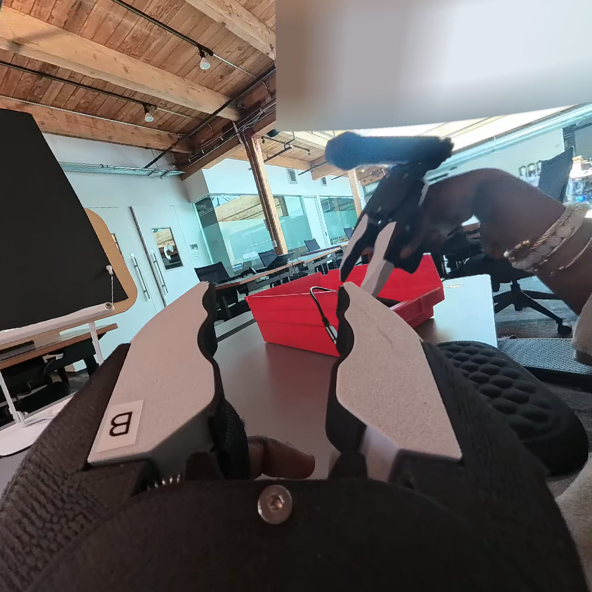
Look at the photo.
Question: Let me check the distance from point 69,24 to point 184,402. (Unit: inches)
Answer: My estimate is 166.7 inches.

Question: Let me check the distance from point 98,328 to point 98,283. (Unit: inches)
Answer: My estimate is 53.9 inches.

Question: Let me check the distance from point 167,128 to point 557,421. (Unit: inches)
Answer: My estimate is 239.1 inches.

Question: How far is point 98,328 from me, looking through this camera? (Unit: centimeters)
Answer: The camera is 163.0 centimeters from point 98,328.

